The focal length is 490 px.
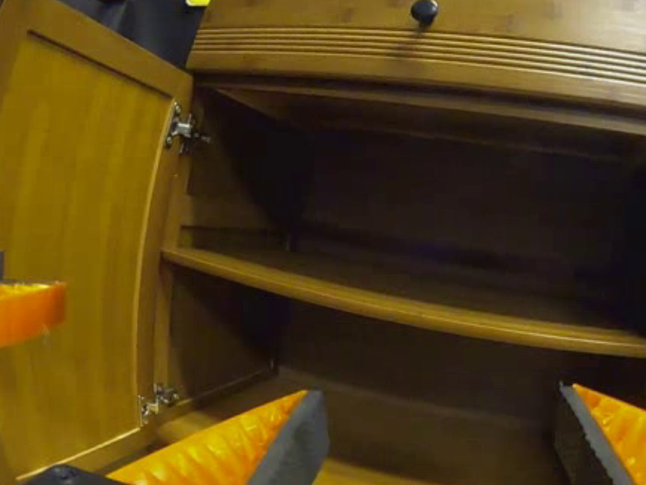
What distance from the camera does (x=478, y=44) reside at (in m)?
0.38

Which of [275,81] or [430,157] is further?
[430,157]

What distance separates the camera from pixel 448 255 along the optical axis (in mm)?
751

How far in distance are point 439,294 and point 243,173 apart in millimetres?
319

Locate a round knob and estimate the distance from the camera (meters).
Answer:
(424,11), 0.380 meters

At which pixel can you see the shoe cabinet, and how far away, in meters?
(449, 229), 0.749 meters

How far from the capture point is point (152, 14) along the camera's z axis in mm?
1024

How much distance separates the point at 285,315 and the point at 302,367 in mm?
114

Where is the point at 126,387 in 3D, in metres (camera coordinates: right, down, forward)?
(-0.240, 0.196, 0.514)

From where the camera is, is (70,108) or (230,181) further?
(230,181)

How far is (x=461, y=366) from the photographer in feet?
2.52

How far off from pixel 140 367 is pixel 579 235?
663 millimetres

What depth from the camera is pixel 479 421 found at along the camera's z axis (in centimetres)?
75.1

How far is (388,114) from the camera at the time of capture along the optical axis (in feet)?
1.65

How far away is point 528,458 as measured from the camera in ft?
2.01

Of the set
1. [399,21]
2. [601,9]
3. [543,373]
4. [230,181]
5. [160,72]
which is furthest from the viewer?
[543,373]

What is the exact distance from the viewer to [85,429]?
1.494ft

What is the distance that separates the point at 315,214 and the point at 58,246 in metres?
0.49

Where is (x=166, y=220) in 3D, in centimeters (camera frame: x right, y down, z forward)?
(-18.1, -2.4, 52.9)
